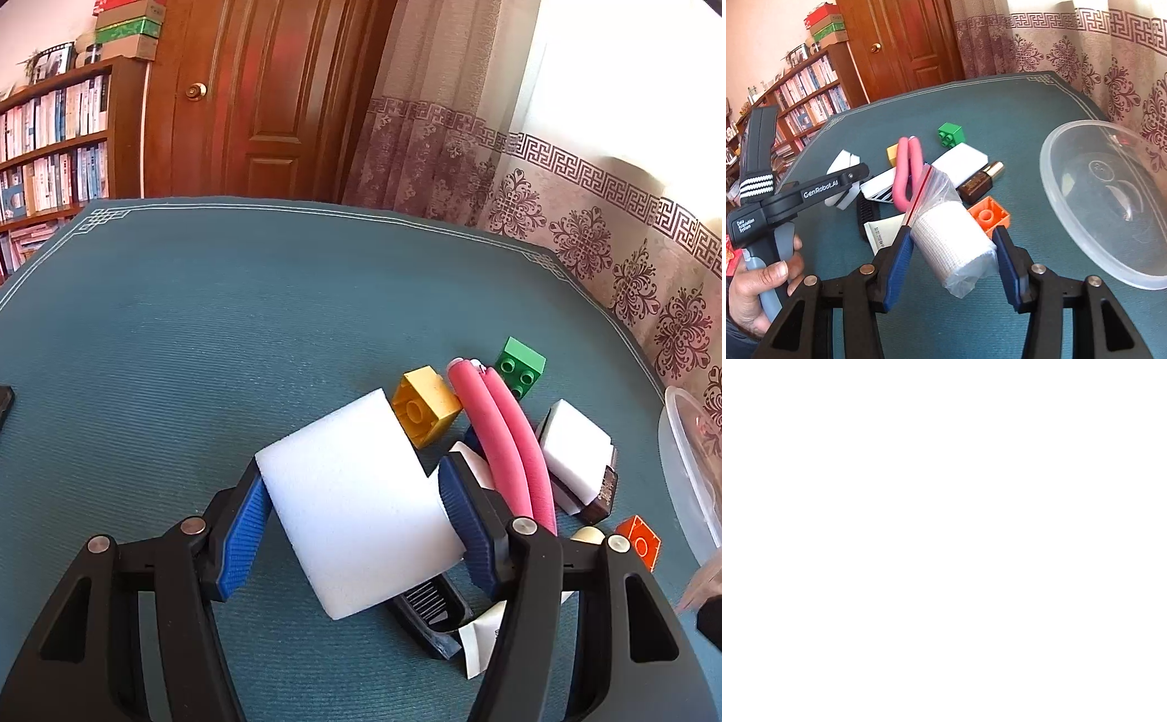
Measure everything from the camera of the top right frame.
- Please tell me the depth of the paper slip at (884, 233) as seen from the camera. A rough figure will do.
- 7 inches.
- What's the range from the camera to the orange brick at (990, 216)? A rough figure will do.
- It's roughly 7 inches from the lens.
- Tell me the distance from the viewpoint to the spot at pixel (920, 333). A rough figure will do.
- 5 inches or so.
